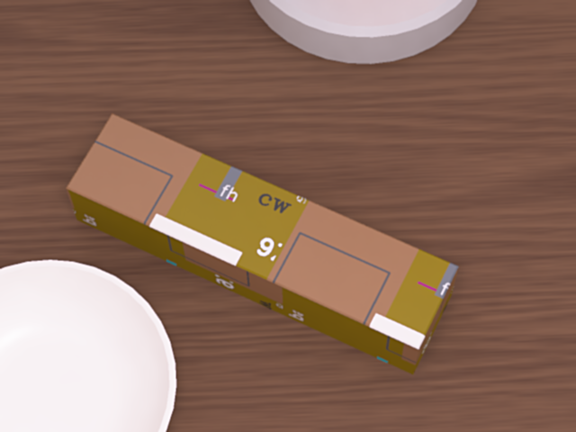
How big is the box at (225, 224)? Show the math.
Real size ~ 19.3 cm
Edges: (84, 159), (439, 322)
Size in pixels = sqrt((439 - 84)**2 + (322 - 159)**2) = 391 px
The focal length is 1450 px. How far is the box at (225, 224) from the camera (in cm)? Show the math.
Depth = focal length * real size / size in pixels = 1450 * 19.3 / 391 = 71.6 cm
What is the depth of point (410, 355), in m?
0.69
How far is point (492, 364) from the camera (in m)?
0.72
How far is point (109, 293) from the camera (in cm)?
71.4
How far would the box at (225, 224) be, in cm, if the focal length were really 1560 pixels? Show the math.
Depth = focal length * real size / size in pixels = 1560 * 19.3 / 391 = 77.0 cm
